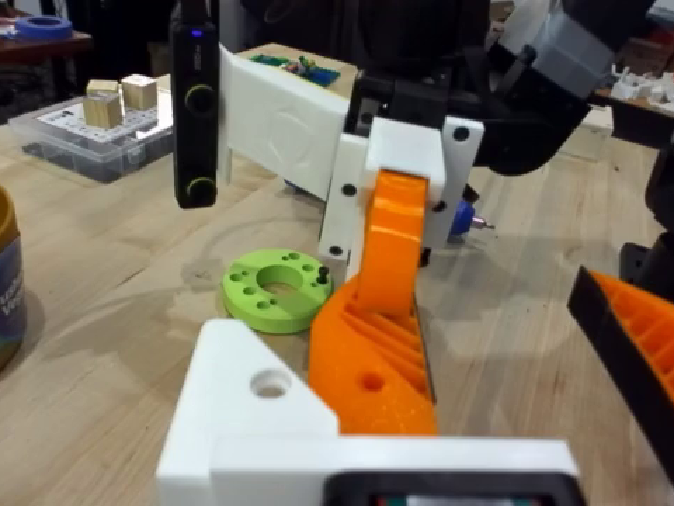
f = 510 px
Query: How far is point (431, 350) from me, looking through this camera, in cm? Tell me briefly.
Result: The camera is separated from point (431, 350) by 39.3cm.
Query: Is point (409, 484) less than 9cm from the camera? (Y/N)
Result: Y.
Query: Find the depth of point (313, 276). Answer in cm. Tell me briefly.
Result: The estimated depth of point (313, 276) from the camera is 41.4cm.
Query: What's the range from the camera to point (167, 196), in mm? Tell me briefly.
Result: Seen from the camera, point (167, 196) lies at a depth of 518mm.
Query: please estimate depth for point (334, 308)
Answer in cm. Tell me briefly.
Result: Seen from the camera, point (334, 308) lies at a depth of 12.8cm.
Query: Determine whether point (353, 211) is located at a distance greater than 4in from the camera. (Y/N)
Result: Y.
